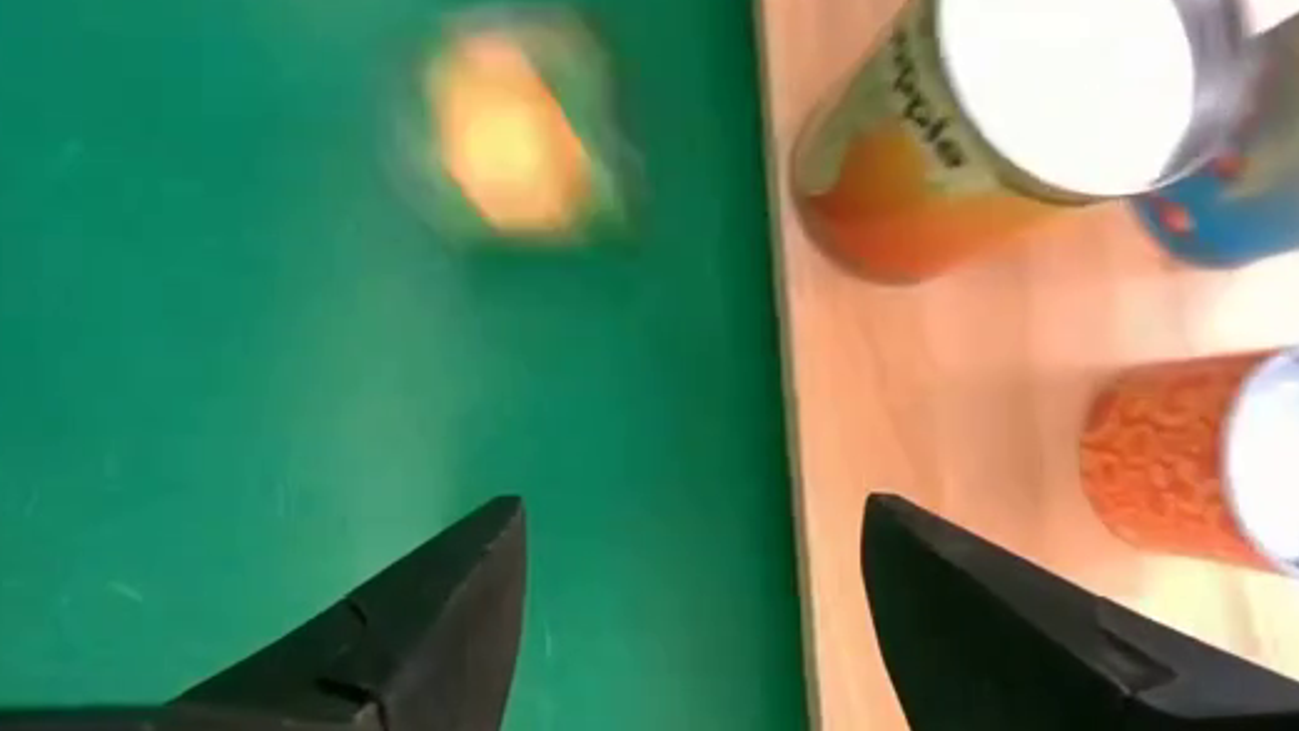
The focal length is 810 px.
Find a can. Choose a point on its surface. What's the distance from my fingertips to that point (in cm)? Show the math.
Where the fingertips would meet: pixel (713, 541), depth ≈ 10.9 cm
Can: pixel (1257, 460), depth ≈ 21.1 cm
Ahead = object depth - fingertip depth = 21.1 - 10.9 = 10.2 cm
Right of the fingertips ≈ 15.3 cm
Down from the fingertips ≈ -0.4 cm
Distance = √(ahead² + right² + down²) = √(10.2² + 15.3² + (-0.4)²) = 18.4 cm
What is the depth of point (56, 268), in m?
0.272
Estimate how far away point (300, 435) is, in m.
0.279
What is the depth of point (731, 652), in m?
0.292
